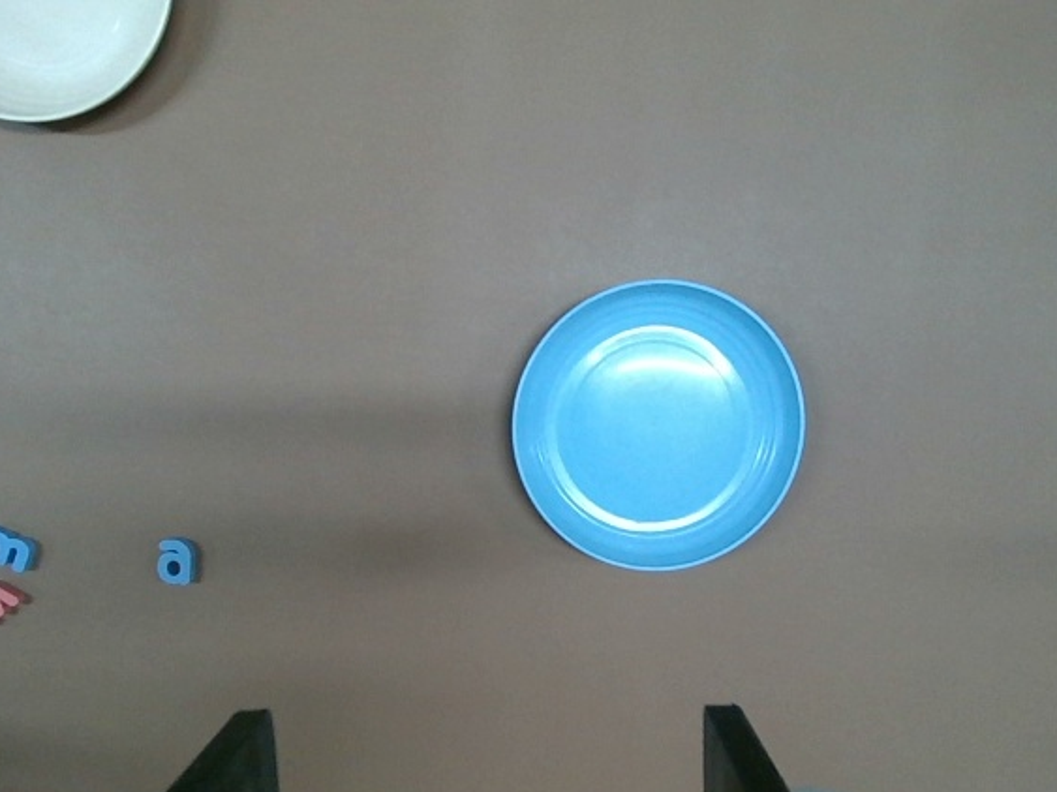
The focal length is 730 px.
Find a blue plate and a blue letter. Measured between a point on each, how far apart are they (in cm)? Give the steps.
Blue plate: pixel (661, 413), depth: about 50.5 cm
Blue letter: pixel (179, 552), depth: about 51.5 cm
Gap in the image plane: about 35.5 cm
Depth gap = 51.5 - 50.5 = 1.0 cm
Total distance = sqrt(gap in the image plane^2 + depth gap^2) = sqrt(35.5^2 + 1.0^2) = 35.5 cm
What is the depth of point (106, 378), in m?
0.504
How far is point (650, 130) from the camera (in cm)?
48.3
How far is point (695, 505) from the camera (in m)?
0.513
